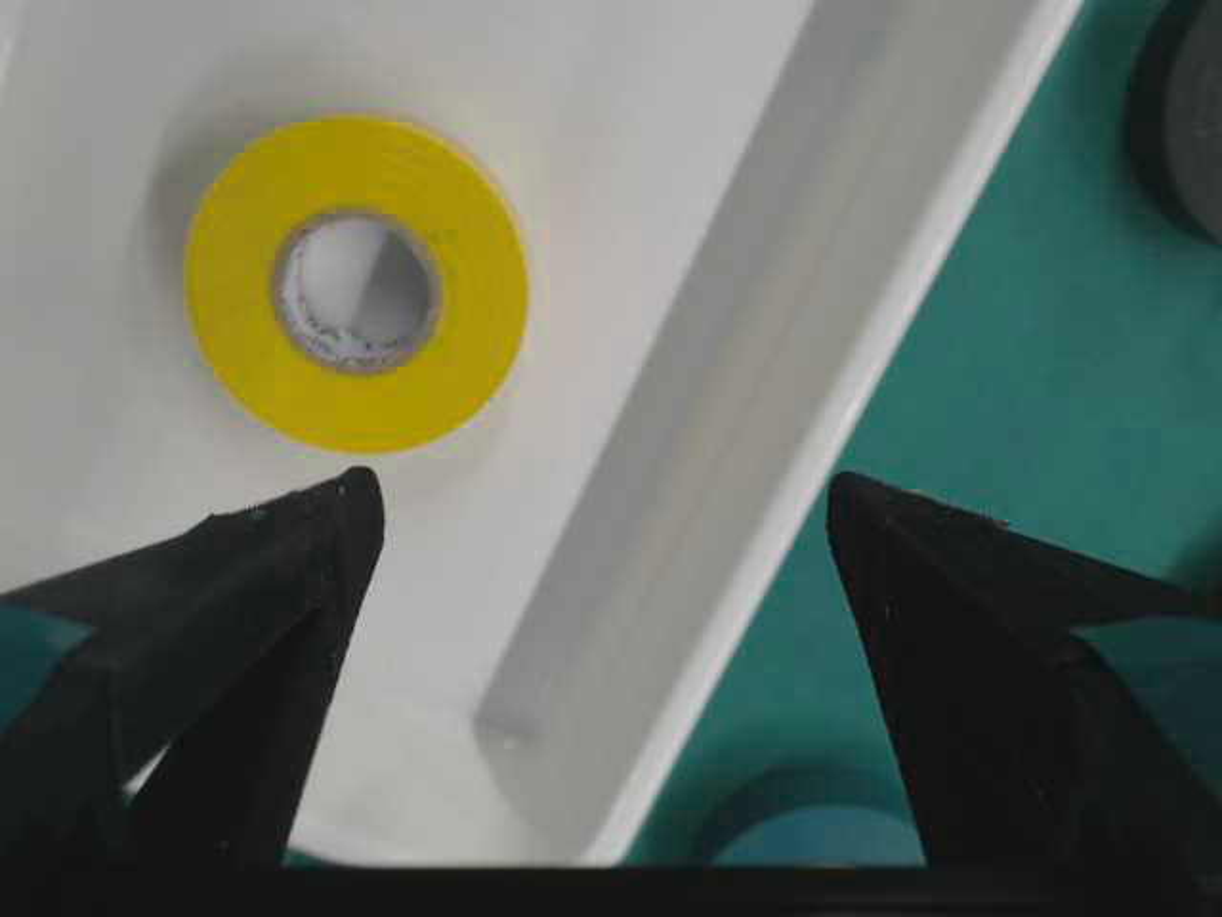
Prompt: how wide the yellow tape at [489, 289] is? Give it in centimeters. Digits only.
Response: 7.2

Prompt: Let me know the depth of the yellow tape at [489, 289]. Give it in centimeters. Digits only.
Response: 25.9

